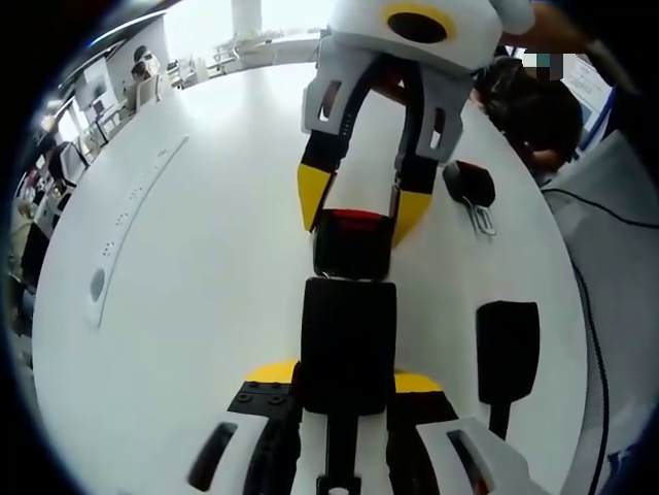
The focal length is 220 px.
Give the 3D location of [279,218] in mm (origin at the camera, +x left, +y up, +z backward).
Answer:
(48, 37, -167)

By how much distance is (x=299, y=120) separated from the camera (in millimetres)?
238

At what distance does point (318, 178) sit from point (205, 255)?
0.11 m

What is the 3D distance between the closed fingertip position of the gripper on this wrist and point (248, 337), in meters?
0.07

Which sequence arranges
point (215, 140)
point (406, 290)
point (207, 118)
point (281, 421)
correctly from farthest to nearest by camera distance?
point (207, 118)
point (215, 140)
point (406, 290)
point (281, 421)

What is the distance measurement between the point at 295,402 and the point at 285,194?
16.0 cm

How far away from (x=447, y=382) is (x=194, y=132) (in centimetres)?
43.4

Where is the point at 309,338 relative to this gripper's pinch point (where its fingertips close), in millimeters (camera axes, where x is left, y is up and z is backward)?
(18, 24, 18)

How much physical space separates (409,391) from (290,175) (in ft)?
0.63

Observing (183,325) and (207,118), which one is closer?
(183,325)

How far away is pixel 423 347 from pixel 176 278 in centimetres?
19.4

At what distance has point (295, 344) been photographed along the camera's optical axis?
12.8 centimetres

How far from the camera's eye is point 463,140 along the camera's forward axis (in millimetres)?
245

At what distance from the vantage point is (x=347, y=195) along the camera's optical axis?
0.18m

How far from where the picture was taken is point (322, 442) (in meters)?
0.10

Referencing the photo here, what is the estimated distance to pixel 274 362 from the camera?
0.401ft

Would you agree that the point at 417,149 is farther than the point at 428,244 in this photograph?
No

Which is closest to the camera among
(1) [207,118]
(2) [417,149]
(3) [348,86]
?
(3) [348,86]

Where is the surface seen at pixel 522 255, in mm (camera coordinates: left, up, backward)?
(-187, 9, -165)

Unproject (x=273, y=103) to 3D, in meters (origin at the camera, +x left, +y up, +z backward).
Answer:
(0.106, 0.256, -0.266)

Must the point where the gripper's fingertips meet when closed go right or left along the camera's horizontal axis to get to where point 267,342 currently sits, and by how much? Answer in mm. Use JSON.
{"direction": "left", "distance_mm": 50}

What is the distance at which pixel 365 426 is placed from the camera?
10.6cm

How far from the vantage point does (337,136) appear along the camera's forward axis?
10.9 centimetres

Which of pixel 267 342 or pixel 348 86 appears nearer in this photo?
pixel 348 86

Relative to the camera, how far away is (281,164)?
0.20 m

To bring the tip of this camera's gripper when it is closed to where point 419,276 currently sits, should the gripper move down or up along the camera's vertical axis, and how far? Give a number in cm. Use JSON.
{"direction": "up", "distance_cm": 4.9}

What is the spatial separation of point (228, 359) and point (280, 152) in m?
0.20
